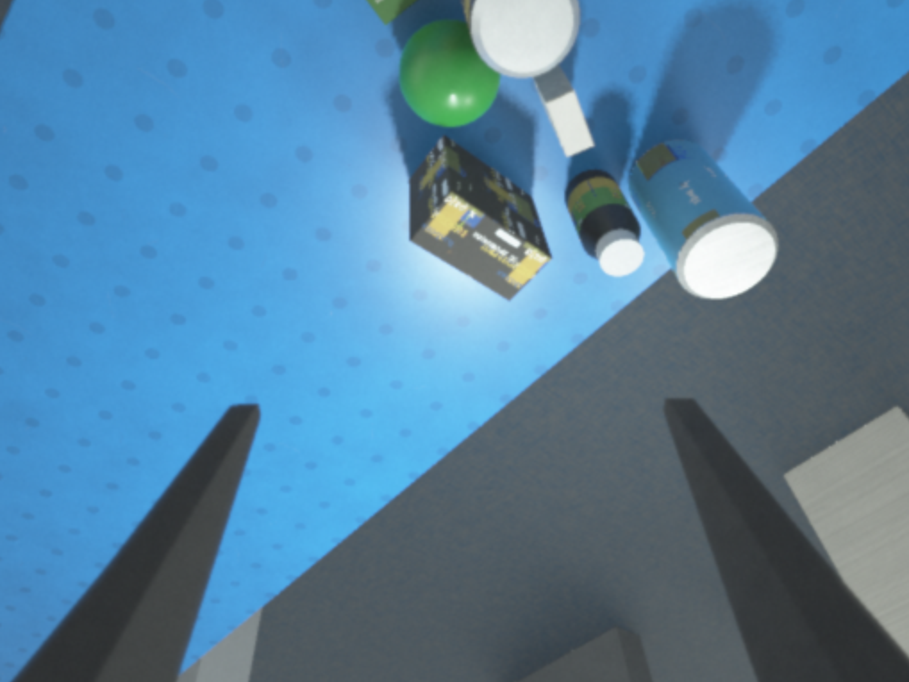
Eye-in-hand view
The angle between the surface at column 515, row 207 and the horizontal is 90°.
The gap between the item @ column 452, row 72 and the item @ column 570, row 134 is 2.3 centimetres.
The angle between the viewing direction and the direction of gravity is 41°.
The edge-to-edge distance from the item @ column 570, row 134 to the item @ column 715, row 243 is 7.3 centimetres.
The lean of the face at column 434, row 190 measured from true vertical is 0°.
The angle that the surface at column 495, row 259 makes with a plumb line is 90°.
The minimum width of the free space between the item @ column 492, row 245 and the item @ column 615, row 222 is 2.5 centimetres.
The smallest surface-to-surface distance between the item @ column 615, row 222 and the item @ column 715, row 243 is 0.7 centimetres.
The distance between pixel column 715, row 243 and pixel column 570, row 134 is 11.5 centimetres.
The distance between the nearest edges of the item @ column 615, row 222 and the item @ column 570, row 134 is 5.8 centimetres.
